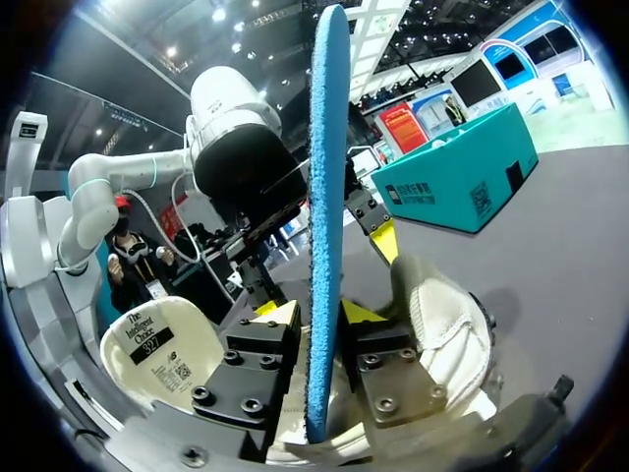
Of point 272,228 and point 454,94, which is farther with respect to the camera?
point 454,94

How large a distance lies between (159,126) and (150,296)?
17.700 ft

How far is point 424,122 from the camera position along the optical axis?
223.07 inches

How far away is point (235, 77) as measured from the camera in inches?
8.22

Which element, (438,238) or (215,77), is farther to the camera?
(438,238)

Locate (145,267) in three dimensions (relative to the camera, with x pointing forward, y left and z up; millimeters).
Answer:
(1008, 1146, -274)

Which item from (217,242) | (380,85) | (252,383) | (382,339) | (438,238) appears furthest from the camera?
(380,85)

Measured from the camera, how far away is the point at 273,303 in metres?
0.150

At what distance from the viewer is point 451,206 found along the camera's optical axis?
0.284 metres

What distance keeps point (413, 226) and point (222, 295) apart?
1.969 meters

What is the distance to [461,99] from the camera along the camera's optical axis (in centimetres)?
481.3

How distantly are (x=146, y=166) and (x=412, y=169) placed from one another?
0.627 m

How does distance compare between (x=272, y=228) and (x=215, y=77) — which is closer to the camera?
(x=272, y=228)

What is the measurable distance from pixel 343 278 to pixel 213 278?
184.1cm

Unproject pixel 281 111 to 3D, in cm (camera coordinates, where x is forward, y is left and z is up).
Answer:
(603.0, 122.9, 376.5)

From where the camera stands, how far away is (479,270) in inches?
7.34

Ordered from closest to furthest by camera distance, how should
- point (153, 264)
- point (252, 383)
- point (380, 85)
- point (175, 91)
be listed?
point (252, 383) < point (153, 264) < point (175, 91) < point (380, 85)

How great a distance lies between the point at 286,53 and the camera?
418.7 centimetres

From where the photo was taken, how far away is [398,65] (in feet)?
18.203

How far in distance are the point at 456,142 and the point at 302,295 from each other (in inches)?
16.37

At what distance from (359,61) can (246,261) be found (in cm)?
751.0

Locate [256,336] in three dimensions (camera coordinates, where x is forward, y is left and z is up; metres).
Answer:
(0.071, 0.025, -0.043)

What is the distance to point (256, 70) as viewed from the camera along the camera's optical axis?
427.6 centimetres
